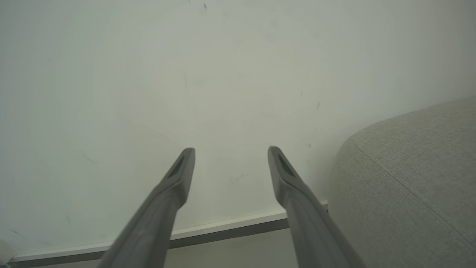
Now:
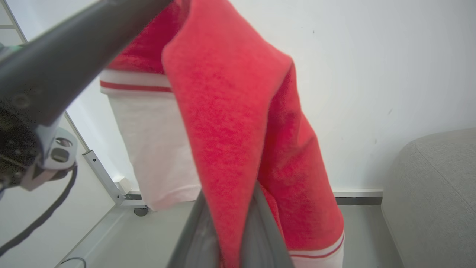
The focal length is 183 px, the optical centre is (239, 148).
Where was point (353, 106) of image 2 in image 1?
[273, 103]
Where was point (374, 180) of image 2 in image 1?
[318, 192]
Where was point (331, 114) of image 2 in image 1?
[249, 116]
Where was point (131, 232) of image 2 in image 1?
out of view
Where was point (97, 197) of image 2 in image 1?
out of view
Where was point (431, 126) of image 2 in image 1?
[367, 118]
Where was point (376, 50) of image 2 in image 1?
[286, 27]
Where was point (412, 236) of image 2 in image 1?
out of view
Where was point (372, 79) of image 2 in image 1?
[289, 65]
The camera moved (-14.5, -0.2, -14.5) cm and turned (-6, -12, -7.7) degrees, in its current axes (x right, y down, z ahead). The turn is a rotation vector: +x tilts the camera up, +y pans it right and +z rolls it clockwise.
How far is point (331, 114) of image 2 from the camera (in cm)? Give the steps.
In image 1: (249, 116)
Lens distortion: small
With the camera's turn undone = (249, 116) rotated by (6, 12, 7.7) degrees = (295, 99)
Shift in x = 295 − 331 = -36 px
Pixels from centre = 295 − 239 = 56 px
Depth = (focal length × move right − pixels from centre × move ahead) ÷ shift = (183 × (-14.5) − 56 × (-14.5)) ÷ (-36) = (-2653.5 − (-812)) ÷ (-36) = -1841.5 ÷ (-36) = 51.2 cm
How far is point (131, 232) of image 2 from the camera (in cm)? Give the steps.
In image 1: out of view, so can't triangulate
Depth ≈ 78.4 cm
